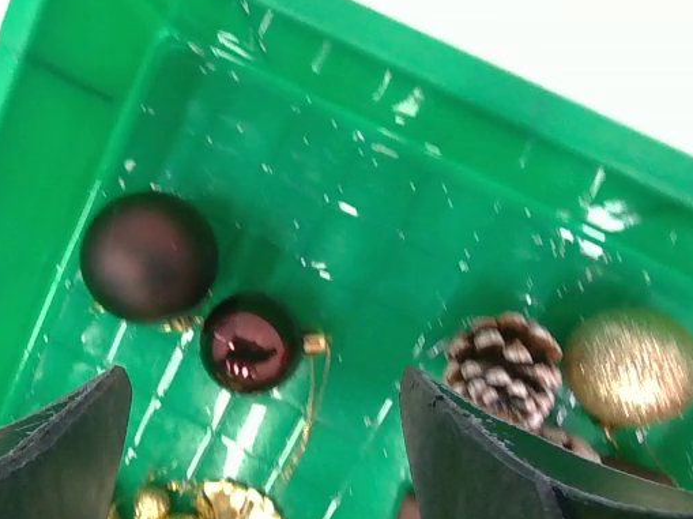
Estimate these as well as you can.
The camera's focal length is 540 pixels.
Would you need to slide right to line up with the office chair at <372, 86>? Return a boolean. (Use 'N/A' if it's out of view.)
N/A
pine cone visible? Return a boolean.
true
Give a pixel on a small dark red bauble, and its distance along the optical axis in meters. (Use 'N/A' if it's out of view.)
<249, 343>, 0.177 metres
